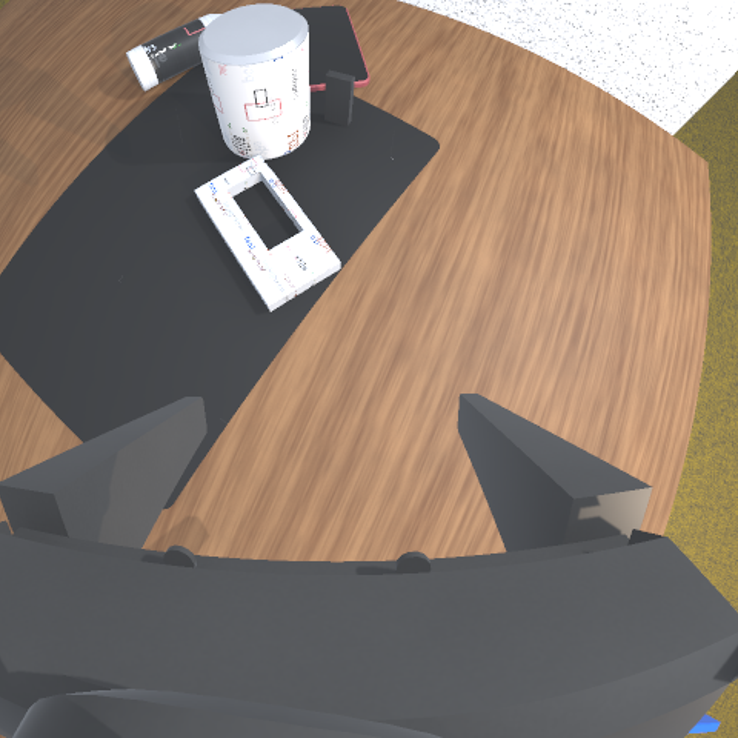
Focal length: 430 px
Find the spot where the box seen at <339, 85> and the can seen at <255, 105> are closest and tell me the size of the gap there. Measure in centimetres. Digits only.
1.3

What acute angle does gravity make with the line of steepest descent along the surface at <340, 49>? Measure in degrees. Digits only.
90

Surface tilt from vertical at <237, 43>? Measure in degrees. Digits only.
90

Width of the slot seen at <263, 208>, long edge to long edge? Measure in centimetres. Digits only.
2.9

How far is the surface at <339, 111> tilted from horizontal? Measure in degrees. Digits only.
90

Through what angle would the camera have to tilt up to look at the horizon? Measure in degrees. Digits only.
78

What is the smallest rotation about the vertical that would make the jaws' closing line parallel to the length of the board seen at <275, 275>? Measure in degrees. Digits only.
56

